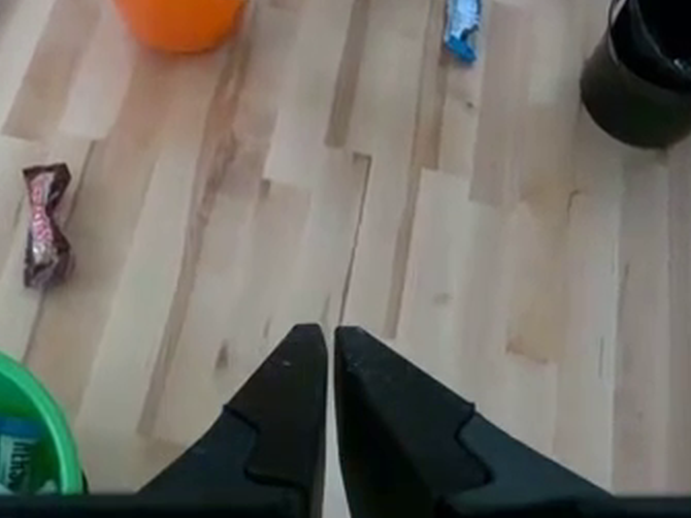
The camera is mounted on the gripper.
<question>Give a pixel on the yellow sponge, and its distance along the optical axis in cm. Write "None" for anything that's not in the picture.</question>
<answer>None</answer>
<question>Locate the brown sweet and estimate the distance from the camera (cm). Write "None" for anything that's not in the picture.</question>
<answer>(46,221), 47.6 centimeters</answer>
